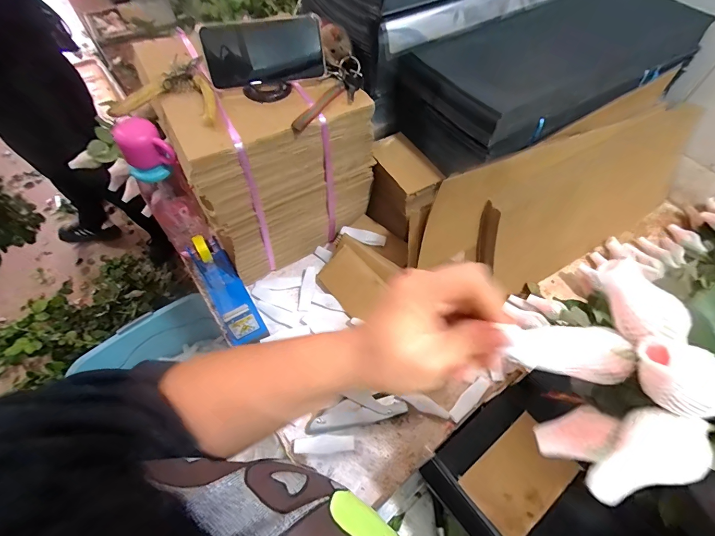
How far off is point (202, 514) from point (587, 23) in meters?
0.792

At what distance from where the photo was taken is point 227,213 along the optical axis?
0.535 metres

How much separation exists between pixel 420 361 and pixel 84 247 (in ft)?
7.832

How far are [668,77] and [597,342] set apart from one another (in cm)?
77.5

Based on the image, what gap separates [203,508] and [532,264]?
67.7cm

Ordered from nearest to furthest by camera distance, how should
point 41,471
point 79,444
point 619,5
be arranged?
point 41,471 < point 79,444 < point 619,5

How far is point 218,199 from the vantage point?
1.678ft

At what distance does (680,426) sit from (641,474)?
0.037 m

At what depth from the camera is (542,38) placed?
0.566 meters

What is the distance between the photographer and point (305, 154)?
0.540m

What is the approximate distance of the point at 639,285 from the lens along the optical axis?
0.196 metres

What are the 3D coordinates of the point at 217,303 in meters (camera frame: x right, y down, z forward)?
(-0.259, 0.065, 0.644)

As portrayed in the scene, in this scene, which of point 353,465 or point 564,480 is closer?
point 564,480

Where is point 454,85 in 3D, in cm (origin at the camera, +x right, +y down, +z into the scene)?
(13.8, -26.0, 49.5)

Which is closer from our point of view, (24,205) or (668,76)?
(668,76)

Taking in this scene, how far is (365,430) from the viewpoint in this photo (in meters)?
0.553

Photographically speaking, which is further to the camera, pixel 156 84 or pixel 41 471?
pixel 156 84

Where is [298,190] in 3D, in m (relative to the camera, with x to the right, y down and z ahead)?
(-0.098, -0.130, 0.578)

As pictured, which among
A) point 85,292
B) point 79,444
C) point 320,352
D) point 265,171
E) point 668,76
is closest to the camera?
point 79,444

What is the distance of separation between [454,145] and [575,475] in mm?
478

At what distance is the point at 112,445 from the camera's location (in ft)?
0.629

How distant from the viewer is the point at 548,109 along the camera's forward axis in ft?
1.706

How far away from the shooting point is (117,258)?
6.619 ft
